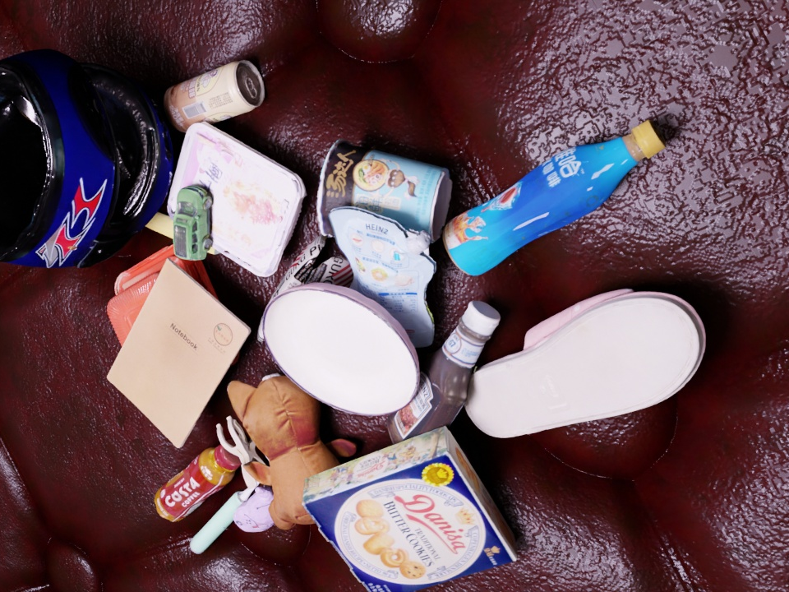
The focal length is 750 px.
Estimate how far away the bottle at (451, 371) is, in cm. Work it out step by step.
Edge pixels: (490, 305), (395, 442)
Real span ≈ 18.4 cm
Apparent span = sqrt((490 - 395)^2 + (442 - 305)^2) = 167 px
Distance = focal length * real span / apparent span = 750 * 18.4 / 167 = 82.6 cm
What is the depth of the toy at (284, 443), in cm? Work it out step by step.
Edge pixels: (278, 376), (313, 524)
Real span ≈ 19.2 cm
Apparent span = sqrt((313 - 278)^2 + (524 - 376)^2) = 152 px
Distance = focal length * real span / apparent span = 750 * 19.2 / 152 = 94.7 cm
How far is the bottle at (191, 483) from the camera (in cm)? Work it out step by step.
Edge pixels: (159, 515), (231, 453)
Real span ≈ 13.6 cm
Apparent span = sqrt((231 - 159)^2 + (515 - 453)^2) = 95 px
Distance = focal length * real span / apparent span = 750 * 13.6 / 95 = 107.4 cm
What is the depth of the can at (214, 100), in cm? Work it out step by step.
Edge pixels: (166, 111), (262, 78)
Real span ≈ 12.1 cm
Apparent span = sqrt((262 - 166)^2 + (111 - 78)^2) = 102 px
Distance = focal length * real span / apparent span = 750 * 12.1 / 102 = 89.0 cm
